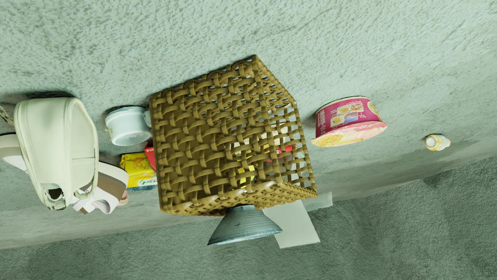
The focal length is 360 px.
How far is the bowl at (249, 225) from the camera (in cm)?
64.5
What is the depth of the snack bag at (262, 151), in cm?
101.2
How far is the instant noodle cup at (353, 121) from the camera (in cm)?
88.7
